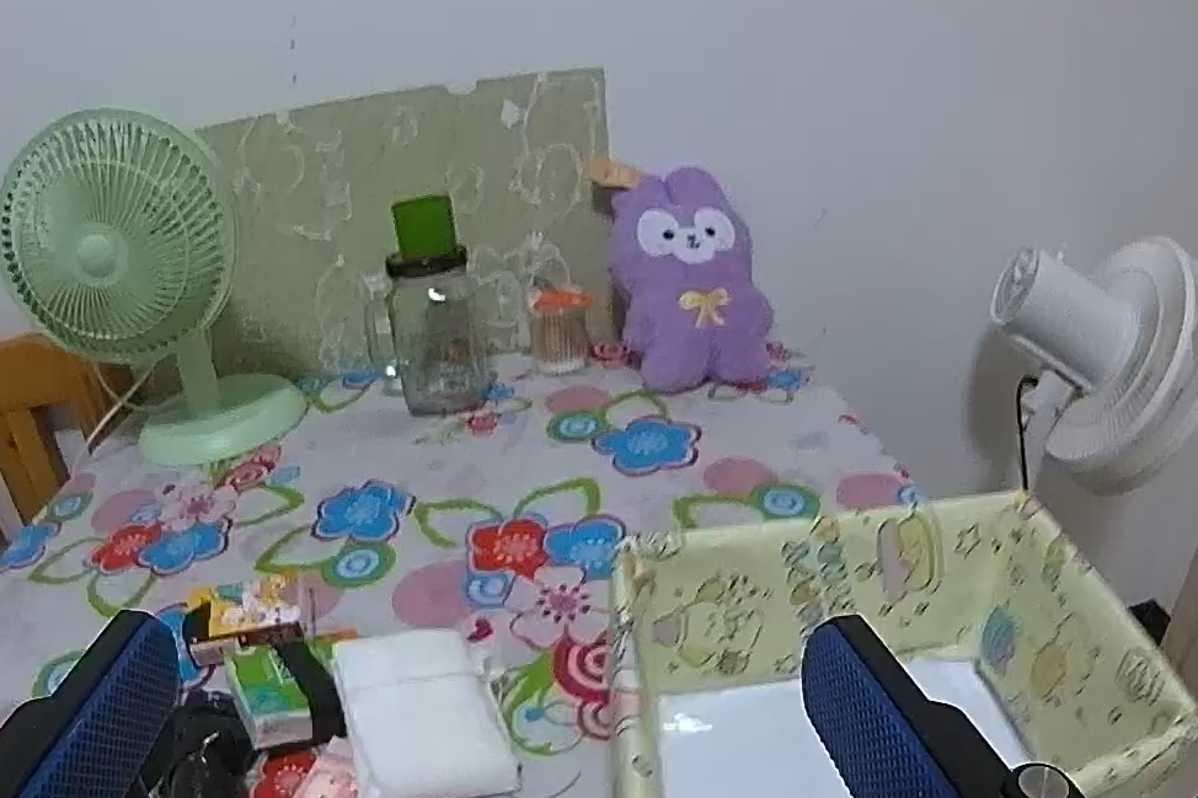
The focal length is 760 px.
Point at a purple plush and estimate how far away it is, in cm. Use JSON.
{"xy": [682, 252], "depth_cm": 65.0}
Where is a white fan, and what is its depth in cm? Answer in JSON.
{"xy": [1126, 342], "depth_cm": 56.9}
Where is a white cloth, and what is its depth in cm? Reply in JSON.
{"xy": [429, 742], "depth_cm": 30.0}
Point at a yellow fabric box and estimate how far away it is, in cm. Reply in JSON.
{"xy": [983, 580], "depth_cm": 28.9}
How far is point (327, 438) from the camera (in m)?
0.66
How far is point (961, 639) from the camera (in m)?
0.30
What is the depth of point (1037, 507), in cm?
26.6
